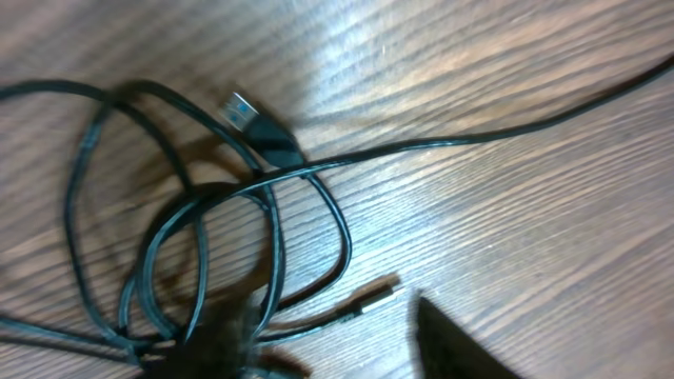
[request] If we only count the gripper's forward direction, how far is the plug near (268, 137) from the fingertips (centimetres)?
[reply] About 7.8 cm, forward only.
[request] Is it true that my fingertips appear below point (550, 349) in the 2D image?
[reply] No.
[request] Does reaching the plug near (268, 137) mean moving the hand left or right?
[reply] left
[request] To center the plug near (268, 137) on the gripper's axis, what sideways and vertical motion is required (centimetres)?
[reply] You'd move 3.1 cm to the left and 2.6 cm up.
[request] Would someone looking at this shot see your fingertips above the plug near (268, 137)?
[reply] No.
